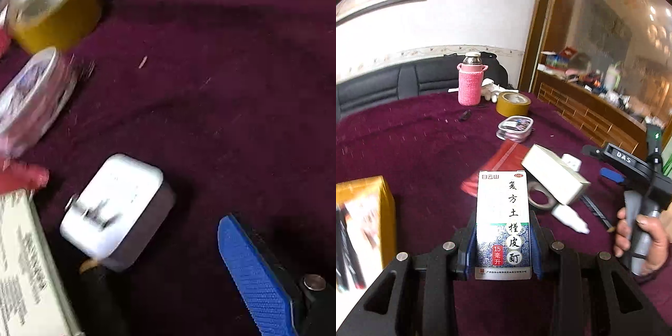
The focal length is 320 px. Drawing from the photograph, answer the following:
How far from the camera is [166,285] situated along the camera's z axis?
0.148 metres

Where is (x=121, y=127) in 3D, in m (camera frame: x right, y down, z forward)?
(-0.032, -0.028, 0.221)

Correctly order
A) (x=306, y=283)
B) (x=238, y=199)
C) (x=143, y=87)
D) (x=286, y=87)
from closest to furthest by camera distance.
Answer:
(x=306, y=283)
(x=238, y=199)
(x=286, y=87)
(x=143, y=87)

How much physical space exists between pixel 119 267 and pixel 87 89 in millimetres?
166

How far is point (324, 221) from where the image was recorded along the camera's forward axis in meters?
0.135

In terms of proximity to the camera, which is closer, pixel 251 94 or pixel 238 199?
pixel 238 199

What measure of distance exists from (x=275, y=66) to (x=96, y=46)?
184mm

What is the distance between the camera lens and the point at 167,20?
0.270m

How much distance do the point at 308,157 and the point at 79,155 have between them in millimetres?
150

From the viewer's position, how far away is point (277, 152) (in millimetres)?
163

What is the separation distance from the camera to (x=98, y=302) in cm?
14.3

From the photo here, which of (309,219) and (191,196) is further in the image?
(191,196)

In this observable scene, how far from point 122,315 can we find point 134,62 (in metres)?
0.195

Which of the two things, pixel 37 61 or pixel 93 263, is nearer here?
pixel 93 263

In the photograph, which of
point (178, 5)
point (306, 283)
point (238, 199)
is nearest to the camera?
point (306, 283)

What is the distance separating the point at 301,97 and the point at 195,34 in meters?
0.111

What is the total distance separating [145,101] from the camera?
226 millimetres

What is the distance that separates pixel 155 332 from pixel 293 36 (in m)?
0.193

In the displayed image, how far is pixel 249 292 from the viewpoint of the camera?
0.304 ft

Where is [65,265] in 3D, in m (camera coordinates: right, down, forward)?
(-0.056, 0.057, 0.173)

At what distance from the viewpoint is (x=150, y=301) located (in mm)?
146

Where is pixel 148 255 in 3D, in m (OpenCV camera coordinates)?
(-0.008, 0.044, 0.160)

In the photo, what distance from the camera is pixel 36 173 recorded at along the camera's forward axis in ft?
0.691
